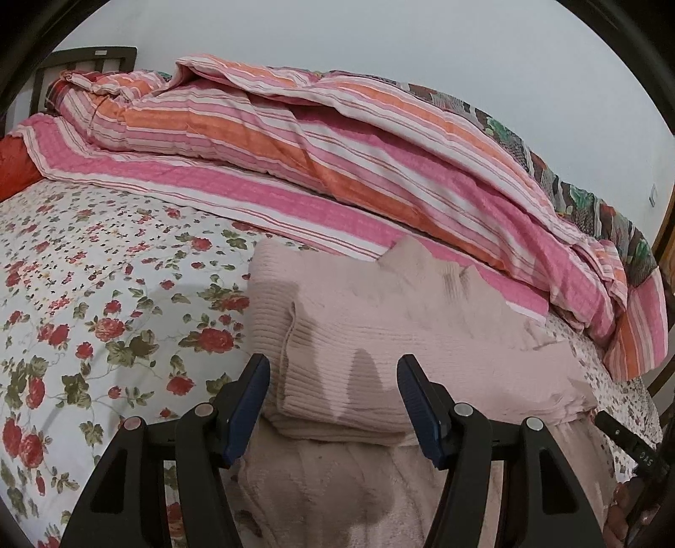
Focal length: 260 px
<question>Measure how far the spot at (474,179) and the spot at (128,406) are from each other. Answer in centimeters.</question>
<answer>42.5 centimeters.</answer>
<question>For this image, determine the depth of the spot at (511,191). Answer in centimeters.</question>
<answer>29.4 centimeters.</answer>
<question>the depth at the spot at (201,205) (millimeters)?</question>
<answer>267 millimeters.</answer>
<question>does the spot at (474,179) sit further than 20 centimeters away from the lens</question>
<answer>Yep.</answer>
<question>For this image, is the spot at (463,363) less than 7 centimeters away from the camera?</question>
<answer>Nope.</answer>
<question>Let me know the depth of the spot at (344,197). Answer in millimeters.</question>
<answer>338 millimeters.</answer>
